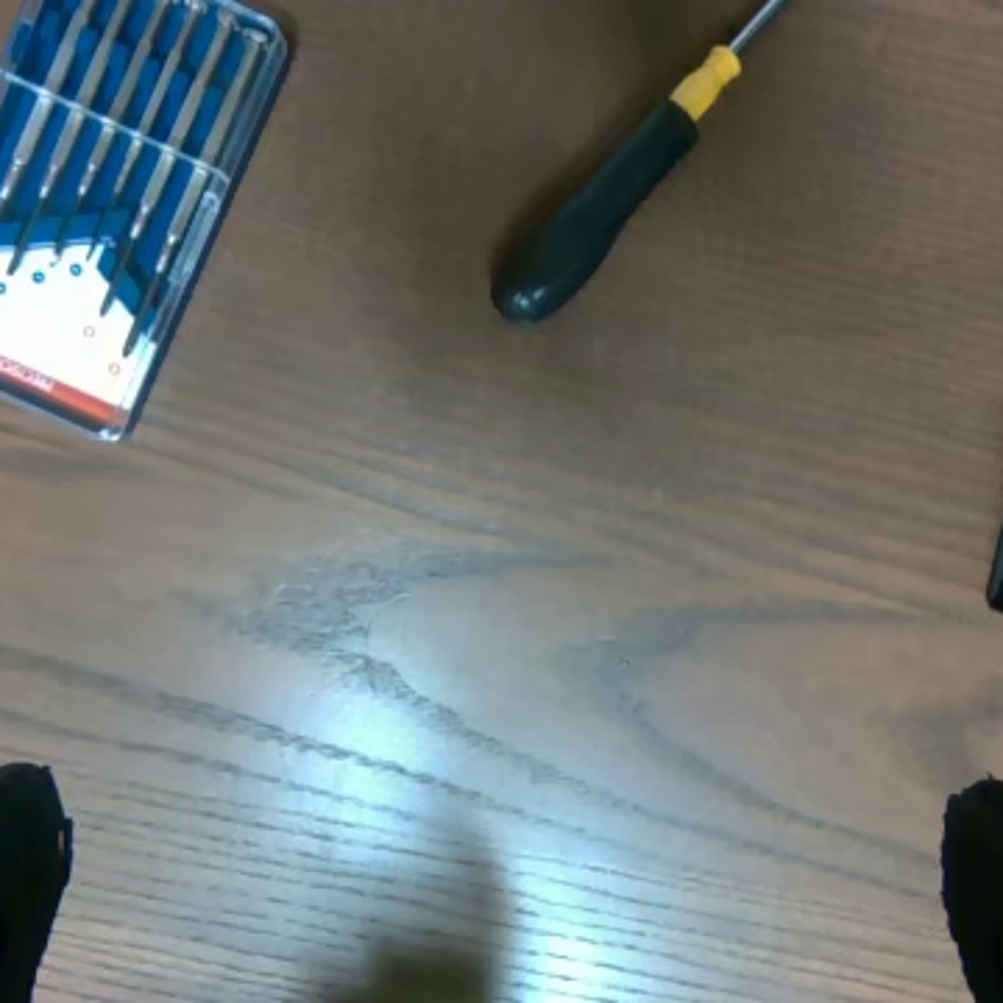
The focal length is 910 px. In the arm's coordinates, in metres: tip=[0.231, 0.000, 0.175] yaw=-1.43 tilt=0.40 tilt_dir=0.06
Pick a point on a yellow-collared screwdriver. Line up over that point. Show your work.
Yellow-collared screwdriver: pixel (555, 260)
Going straight down, the gripper lands at: (485, 577)
Offset right in the picture ≈ 0.019 m
Offset up in the picture ≈ 0.094 m
Picture right, in the arm's axes = (cos(yaw), sin(yaw)) = (cos(-1.43), sin(-1.43)) = (0.140, -0.990)
Picture up, in the arm's axes = (-sin(yaw), cos(yaw)) = (0.990, 0.140)
Move = offset right × picture right + offset up × picture up = 0.019 × (0.140, -0.990) + 0.094 × (0.990, 0.140) = (0.096, -0.006) m
Goal = tip + move = (0.231, 0.000) + (0.096, -0.006) = (0.327, -0.006) m
Distance to move = √(0.096² + (-0.006)²) = 0.096 m
Already lined up (within 0.02 m)? 0.096 ≥ 0.02, so no
